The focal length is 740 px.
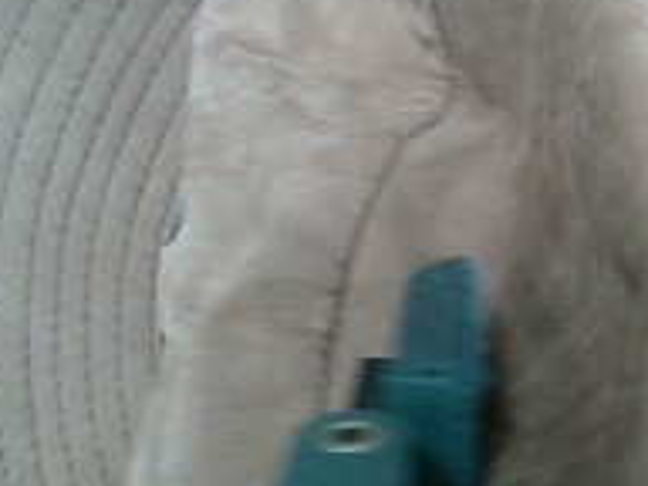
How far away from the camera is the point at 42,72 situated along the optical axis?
18.2 centimetres

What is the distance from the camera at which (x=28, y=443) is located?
18.6cm

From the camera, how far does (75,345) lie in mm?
187

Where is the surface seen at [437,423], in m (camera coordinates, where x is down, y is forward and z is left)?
(0.020, 0.078, -0.012)

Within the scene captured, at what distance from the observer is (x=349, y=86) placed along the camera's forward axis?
15.1 cm

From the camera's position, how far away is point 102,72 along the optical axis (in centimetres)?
18.4

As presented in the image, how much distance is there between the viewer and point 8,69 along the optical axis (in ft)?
0.595

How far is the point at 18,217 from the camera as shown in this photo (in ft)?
0.602

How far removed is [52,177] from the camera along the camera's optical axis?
0.184 metres

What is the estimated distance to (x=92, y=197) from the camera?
0.606 ft
